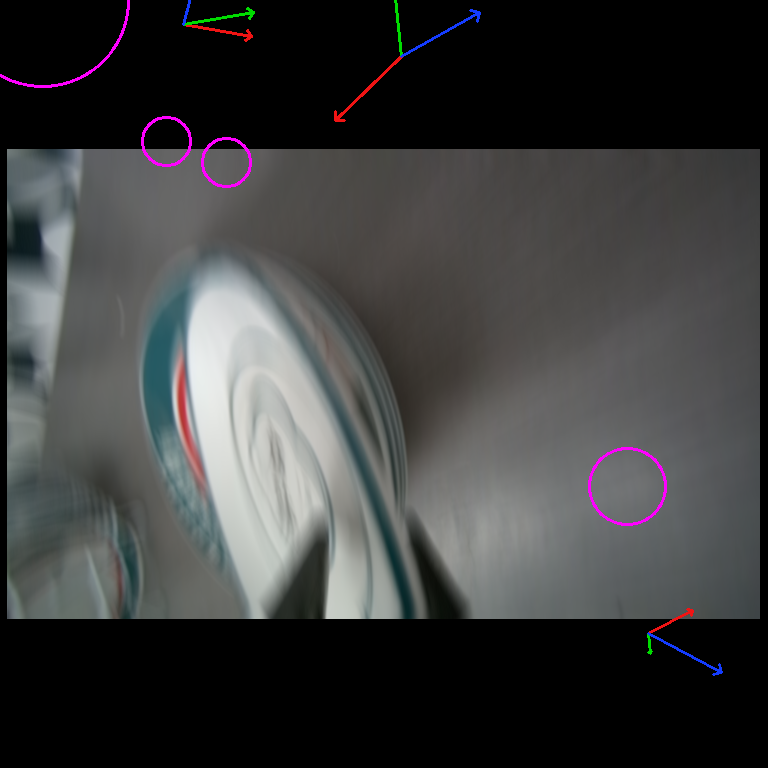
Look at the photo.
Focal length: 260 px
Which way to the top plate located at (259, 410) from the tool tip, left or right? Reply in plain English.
Left!
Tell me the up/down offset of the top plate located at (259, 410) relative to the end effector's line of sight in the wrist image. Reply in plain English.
Go 0.4 centimetres up.
